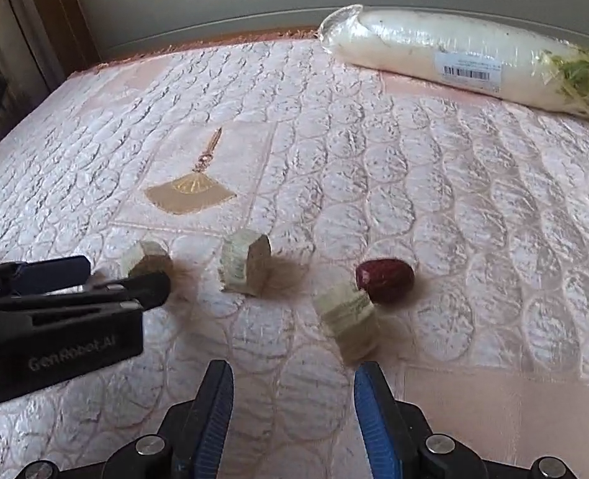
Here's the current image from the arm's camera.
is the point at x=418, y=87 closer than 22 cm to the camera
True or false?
false

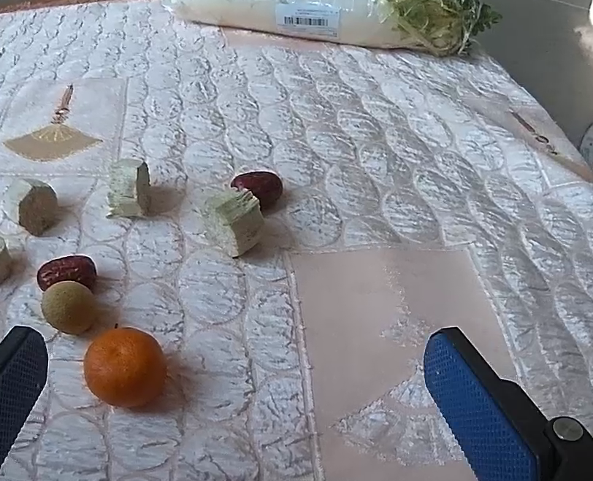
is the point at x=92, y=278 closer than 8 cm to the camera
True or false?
false

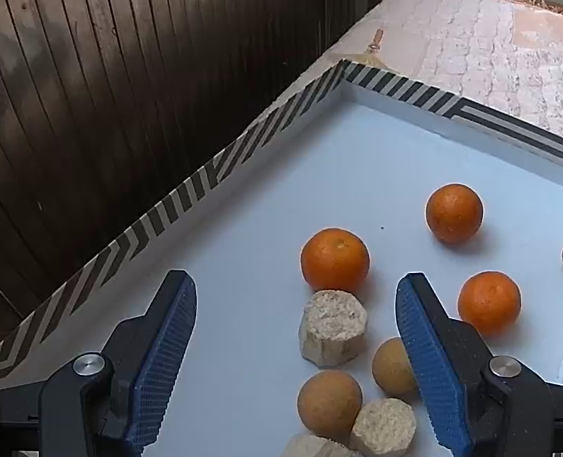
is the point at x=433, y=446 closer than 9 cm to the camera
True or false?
false

